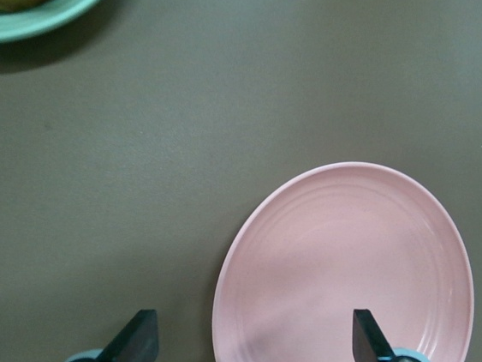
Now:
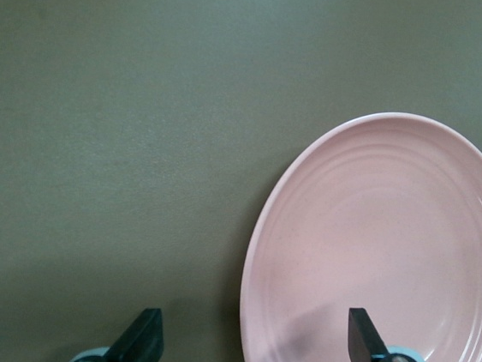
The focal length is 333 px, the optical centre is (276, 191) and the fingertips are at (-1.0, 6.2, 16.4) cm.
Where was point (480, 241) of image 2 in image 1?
[429, 254]
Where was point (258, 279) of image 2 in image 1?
[230, 291]
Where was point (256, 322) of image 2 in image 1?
[227, 323]
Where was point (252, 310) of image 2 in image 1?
[224, 314]
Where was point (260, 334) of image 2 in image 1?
[231, 332]
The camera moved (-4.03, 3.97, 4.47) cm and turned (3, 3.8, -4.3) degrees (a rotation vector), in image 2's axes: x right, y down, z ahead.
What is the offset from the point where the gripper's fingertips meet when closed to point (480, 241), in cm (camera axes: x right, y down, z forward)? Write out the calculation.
Same point in image 1: (429, 254)
Lens distortion: small
Without the rotation = (429, 254) rotated by (-3, -3.8, 4.3) degrees = (399, 281)
Disparity in x = 399 - 480 = -81 px
Pixels from centre = 399 - 276 = 123 px
Depth = (focal length × move right - pixels from centre × move ahead) / disparity = (333 × (-4.03) - 123 × 4.47) / (-81) = (-1341.99 - 549.81) / (-81) = -1891.8 / (-81) = 23.4 cm
Right of the camera = (x - centre x) × depth / focal length = (480 - 276) × 23.4 / 333 = 14.3 cm
Down from the camera = (y - centre y) × depth / focal length = (241 - 191) × 23.4 / 333 = 3.5 cm
From the fingertips = (right, down, depth) - fingertips = (14.3, 3.5, 23.4) - (-1.0, 6.2, 16.4) = (15.3, -2.7, 7.0) cm
Is that point where the fingertips would close? no
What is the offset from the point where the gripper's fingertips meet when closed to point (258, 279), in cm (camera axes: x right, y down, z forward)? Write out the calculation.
Same point in image 1: (230, 291)
Lens distortion: small
Without the rotation = (230, 291) rotated by (-3, -3.8, 4.3) degrees = (198, 307)
Disparity in x = 198 - 258 = -60 px
Pixels from centre = 198 - 276 = -78 px
Depth = (focal length × move right - pixels from centre × move ahead) / disparity = (333 × (-4.03) - (-78) × 4.47) / (-60) = (-1341.99 - (-348.66)) / (-60) = -993.33 / (-60) = 16.6 cm
Right of the camera = (x - centre x) × depth / focal length = (258 - 276) × 16.6 / 333 = -0.9 cm
Down from the camera = (y - centre y) × depth / focal length = (279 - 191) × 16.6 / 333 = 4.4 cm
From the fingertips = (right, down, depth) - fingertips = (-0.9, 4.4, 16.6) - (-1.0, 6.2, 16.4) = (0.1, -1.8, 0.2) cm
Is that point where the fingertips would close? no
